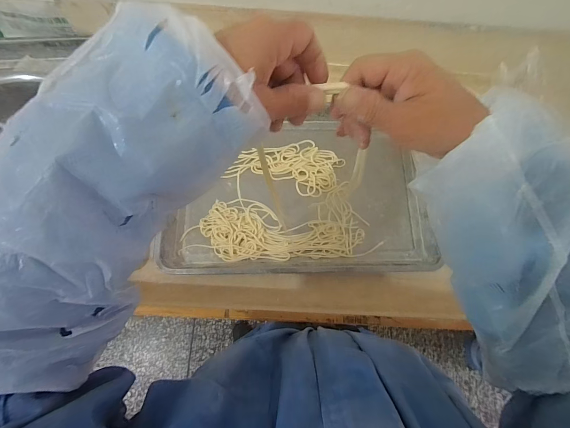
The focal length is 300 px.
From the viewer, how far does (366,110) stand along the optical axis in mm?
219

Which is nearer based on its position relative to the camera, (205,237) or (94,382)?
(94,382)

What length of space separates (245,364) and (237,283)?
1.021ft

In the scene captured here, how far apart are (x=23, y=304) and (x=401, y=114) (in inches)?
10.28

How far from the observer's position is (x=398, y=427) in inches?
9.12

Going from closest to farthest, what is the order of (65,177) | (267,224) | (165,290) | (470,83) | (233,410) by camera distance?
1. (65,177)
2. (233,410)
3. (165,290)
4. (267,224)
5. (470,83)

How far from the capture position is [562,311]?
223mm

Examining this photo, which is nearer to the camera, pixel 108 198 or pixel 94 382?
pixel 108 198

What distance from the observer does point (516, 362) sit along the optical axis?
24.2 centimetres

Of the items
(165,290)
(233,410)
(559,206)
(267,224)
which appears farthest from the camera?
(267,224)

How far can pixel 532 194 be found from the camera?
0.209 metres

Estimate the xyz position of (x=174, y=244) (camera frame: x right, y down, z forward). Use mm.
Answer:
(-234, 64, 623)

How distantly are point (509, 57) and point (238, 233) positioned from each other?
0.776 metres

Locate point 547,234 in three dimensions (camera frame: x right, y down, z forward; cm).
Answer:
(19.1, 1.5, 21.6)

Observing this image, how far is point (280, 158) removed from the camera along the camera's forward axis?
2.260ft

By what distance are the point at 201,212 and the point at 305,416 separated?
490 mm

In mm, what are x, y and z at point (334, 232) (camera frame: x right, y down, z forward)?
(109, 40, 648)

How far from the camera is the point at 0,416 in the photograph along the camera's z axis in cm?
16.5

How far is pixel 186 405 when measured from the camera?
0.225m

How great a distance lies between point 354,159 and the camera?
2.298 feet

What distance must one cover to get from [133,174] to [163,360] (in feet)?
4.307

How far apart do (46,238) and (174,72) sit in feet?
0.363

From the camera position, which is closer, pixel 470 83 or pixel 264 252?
pixel 264 252
